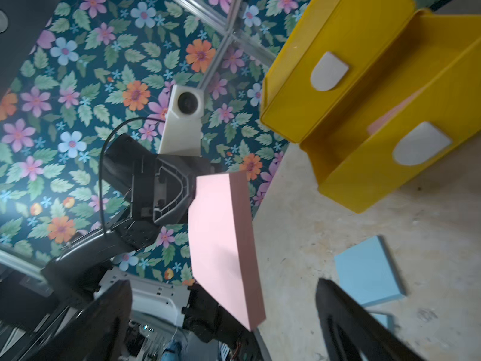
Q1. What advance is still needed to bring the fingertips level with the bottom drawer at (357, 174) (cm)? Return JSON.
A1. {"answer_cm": 13.3}

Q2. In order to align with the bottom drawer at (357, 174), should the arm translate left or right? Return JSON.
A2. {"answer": "right"}

